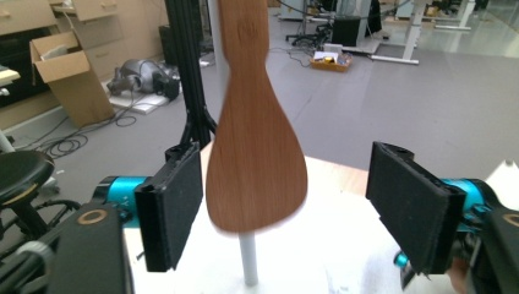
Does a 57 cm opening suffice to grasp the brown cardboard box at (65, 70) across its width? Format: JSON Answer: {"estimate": true}
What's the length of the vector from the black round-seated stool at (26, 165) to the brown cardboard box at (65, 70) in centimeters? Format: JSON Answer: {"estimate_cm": 99.2}
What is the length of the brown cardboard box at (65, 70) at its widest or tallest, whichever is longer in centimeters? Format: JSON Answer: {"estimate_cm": 68.2}
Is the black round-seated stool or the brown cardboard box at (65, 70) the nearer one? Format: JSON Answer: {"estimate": "black round-seated stool"}
